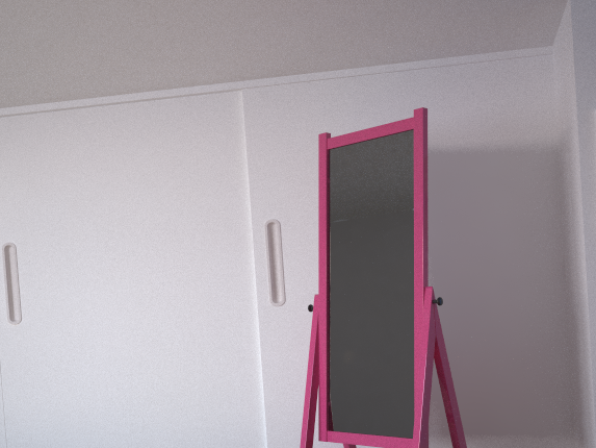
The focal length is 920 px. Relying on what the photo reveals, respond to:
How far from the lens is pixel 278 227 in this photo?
372 cm

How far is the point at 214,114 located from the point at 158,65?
33 centimetres

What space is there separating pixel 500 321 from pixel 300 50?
129 cm

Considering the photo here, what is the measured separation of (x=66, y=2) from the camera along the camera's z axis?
3.13 meters

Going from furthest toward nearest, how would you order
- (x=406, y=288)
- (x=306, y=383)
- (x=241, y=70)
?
(x=241, y=70)
(x=306, y=383)
(x=406, y=288)

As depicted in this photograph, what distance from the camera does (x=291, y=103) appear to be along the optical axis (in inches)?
148

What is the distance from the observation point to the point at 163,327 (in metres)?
3.76

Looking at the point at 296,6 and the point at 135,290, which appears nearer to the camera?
the point at 296,6

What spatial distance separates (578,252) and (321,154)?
3.22 ft

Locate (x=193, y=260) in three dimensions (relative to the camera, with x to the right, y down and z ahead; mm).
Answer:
(-426, 150, 3768)

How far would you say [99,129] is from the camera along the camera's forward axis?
3842 mm

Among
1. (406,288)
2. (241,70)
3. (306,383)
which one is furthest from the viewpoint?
(241,70)

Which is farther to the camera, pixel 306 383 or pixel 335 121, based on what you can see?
pixel 335 121

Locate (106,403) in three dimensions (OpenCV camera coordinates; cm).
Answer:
(-80, 75, 376)

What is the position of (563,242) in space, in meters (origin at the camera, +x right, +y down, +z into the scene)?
(1.01, 0.08, 3.62)

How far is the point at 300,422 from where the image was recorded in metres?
3.66

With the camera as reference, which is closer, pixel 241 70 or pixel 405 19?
pixel 405 19

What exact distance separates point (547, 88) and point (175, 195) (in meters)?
1.50

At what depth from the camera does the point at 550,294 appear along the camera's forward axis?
3.61 m

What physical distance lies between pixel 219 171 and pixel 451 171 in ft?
3.01

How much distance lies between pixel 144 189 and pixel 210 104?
437 millimetres

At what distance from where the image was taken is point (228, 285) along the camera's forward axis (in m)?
3.75

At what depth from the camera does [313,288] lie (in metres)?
3.70
